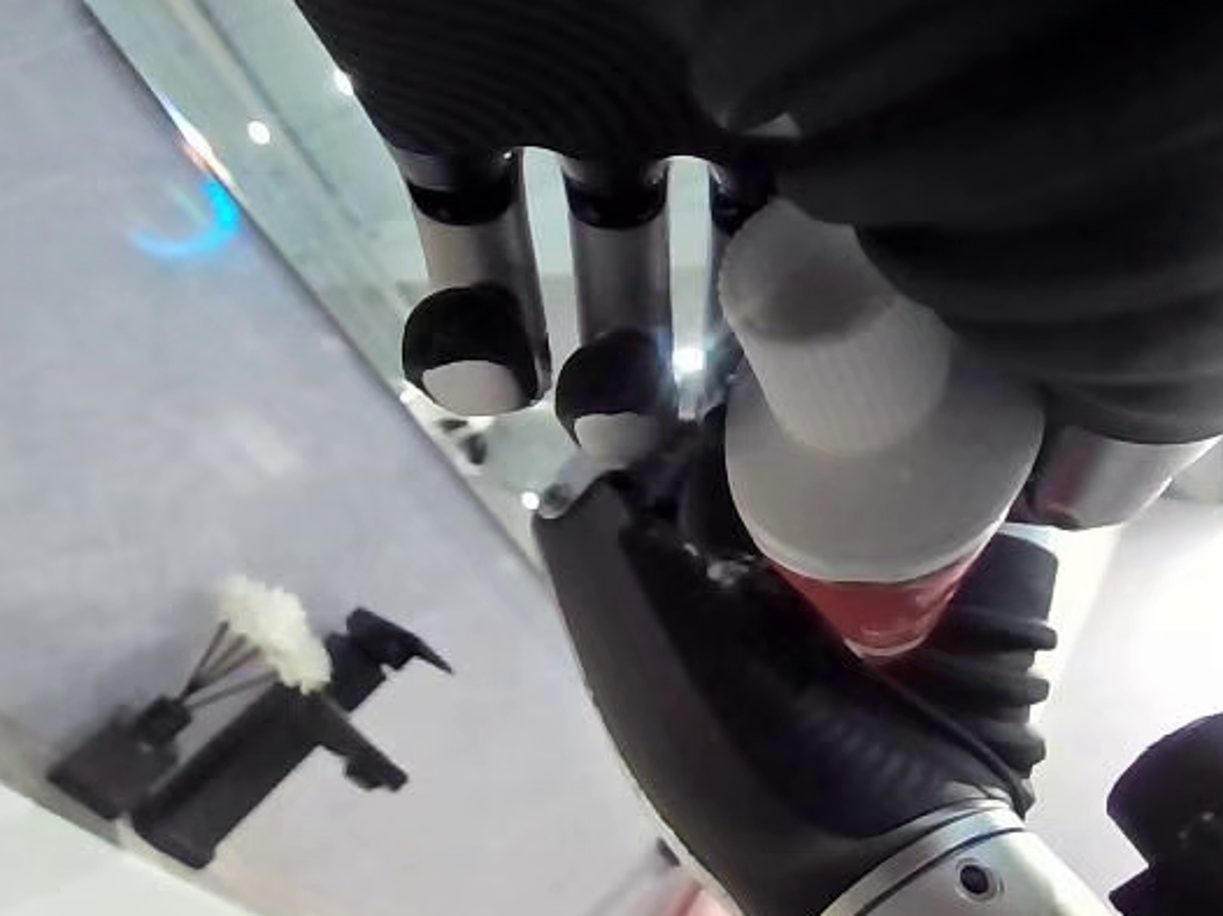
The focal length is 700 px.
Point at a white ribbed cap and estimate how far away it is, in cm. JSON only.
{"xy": [845, 354], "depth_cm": 9.7}
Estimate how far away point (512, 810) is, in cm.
64.3
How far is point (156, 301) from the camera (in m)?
0.399
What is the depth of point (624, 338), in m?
0.131
